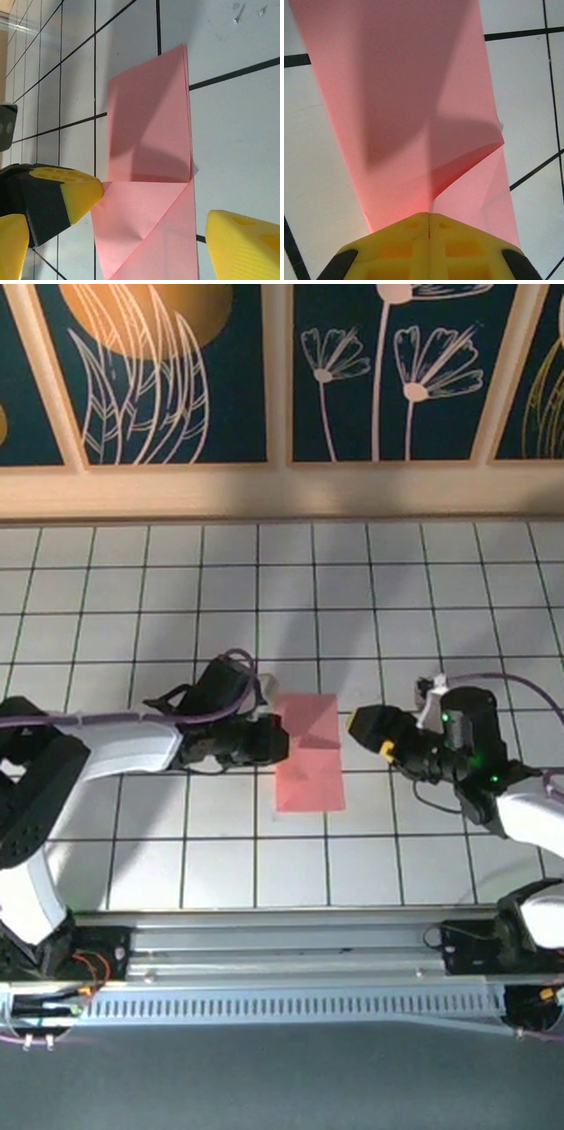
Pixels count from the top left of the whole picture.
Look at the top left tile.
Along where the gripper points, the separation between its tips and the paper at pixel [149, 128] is 112 millimetres.
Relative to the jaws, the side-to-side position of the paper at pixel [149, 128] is 30 millimetres to the right.
